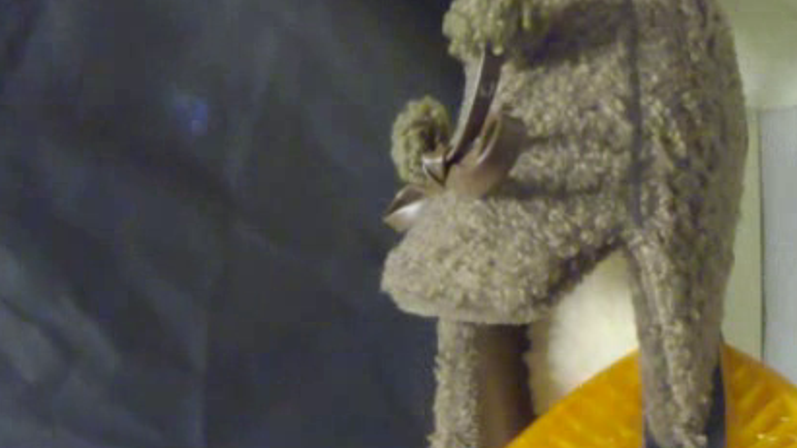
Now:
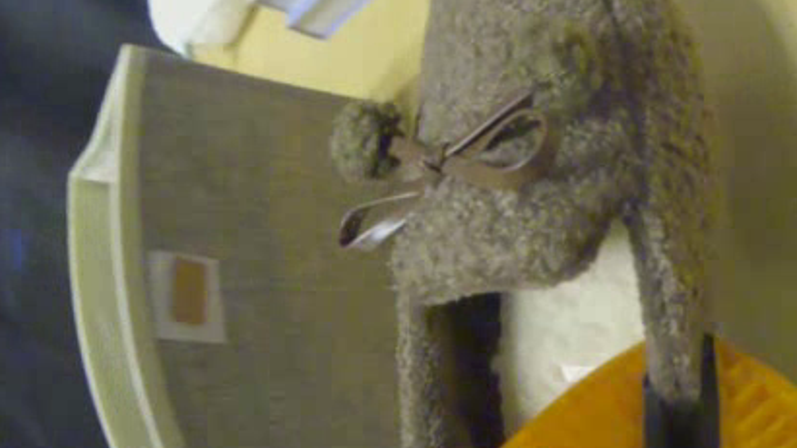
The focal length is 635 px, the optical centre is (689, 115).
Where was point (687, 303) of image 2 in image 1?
moved
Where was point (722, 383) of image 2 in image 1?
on the gripper
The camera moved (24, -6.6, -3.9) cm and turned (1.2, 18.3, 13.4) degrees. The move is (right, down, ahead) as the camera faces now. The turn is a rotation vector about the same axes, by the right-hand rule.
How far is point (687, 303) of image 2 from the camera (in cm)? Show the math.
In image 1: it moved, so can't triangulate
Estimated depth ~ 12.6 cm
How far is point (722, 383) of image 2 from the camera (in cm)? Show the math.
In image 1: it moves with the camera, so can't triangulate
Estimated depth ~ 12.1 cm
